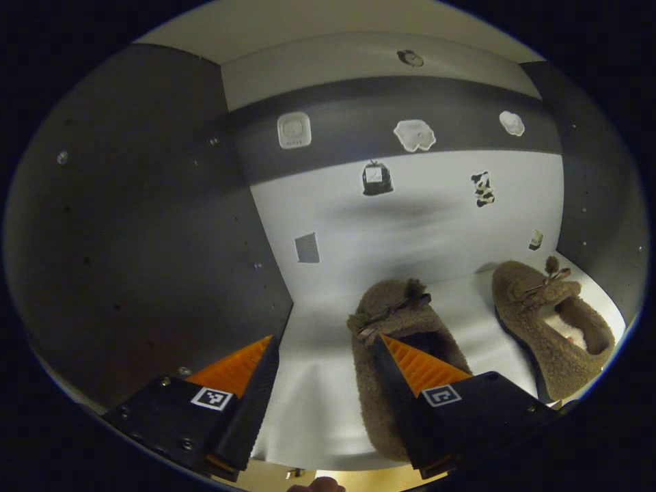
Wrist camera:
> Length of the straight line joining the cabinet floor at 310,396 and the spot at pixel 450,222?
about 28.4 centimeters
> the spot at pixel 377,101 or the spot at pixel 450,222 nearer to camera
the spot at pixel 377,101
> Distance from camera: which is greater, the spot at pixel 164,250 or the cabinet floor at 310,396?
the cabinet floor at 310,396
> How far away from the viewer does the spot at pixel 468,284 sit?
about 26.2 centimeters
